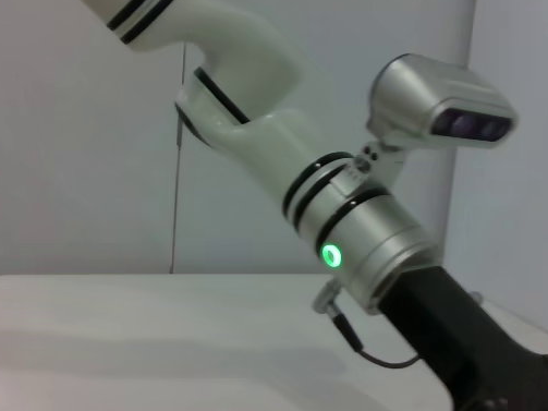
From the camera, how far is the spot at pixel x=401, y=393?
Somewhere near 54.1 centimeters.
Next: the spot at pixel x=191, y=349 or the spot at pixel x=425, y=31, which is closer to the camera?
The spot at pixel x=191, y=349 is closer to the camera.
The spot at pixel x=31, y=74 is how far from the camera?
Roughly 71.5 centimeters from the viewpoint.
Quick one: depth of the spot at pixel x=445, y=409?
Somewhere near 52.6 centimeters.
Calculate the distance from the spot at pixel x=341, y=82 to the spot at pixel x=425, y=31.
Best guess: 12.1 centimeters.
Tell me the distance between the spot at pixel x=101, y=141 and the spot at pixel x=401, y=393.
The distance is about 42.3 centimeters.
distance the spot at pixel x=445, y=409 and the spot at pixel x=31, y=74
53.3 centimeters or so.
